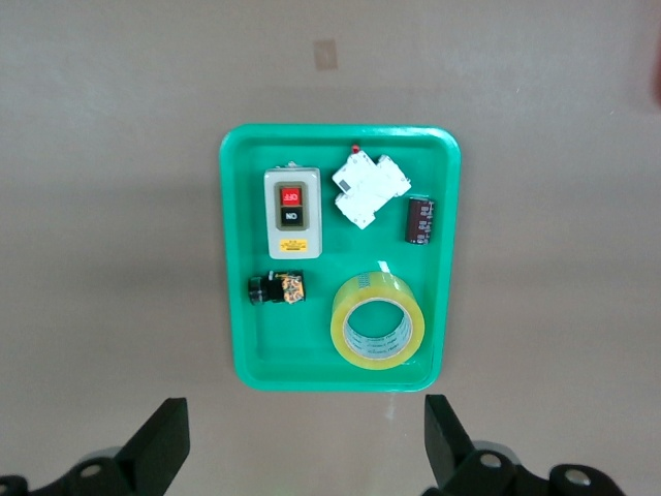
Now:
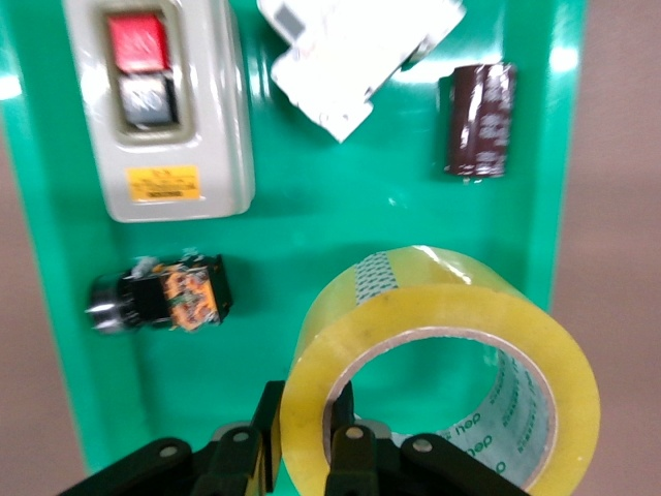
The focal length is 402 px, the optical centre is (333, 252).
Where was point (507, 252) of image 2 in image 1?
[431, 274]
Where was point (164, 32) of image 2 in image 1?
[301, 193]
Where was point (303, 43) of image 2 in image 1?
[349, 193]
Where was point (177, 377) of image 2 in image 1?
[274, 327]
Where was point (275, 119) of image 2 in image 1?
[332, 213]
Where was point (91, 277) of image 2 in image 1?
[247, 278]
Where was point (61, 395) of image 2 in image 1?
[216, 334]
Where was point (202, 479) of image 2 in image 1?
on the gripper
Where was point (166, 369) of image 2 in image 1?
[270, 323]
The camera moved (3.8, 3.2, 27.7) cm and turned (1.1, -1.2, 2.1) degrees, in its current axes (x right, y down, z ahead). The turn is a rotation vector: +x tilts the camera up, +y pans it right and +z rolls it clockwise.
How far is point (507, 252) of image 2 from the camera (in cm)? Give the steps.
Same point in image 1: (431, 274)
Lens distortion: small
Without the rotation = (431, 274) rotated by (-1.1, 1.2, -2.1) degrees = (441, 278)
Disparity in x = 441 - 507 = -66 px
Pixels from centre = 441 - 333 = 108 px
Depth = (focal length · move right - pixels from centre · move ahead) / disparity = (402 · 3.8 - 108 · 27.7) / (-66) = (1527.6 - 2991.6) / (-66) = -1464 / (-66) = 22.2 cm
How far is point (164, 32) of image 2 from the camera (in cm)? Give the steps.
Same point in image 1: (301, 193)
Lens distortion: small
Without the rotation = (301, 193) rotated by (-1.1, 1.2, -2.1) degrees = (308, 202)
Disparity in y = 202 - 32 = 170 px
Pixels from centre = 202 - 252 = -50 px
Depth = (focal length · move down - pixels from centre · move ahead) / disparity = (402 · 3.2 - (-50) · 27.7) / 170 = (1286.4 - (-1385)) / 170 = 2671.4 / 170 = 15.7 cm
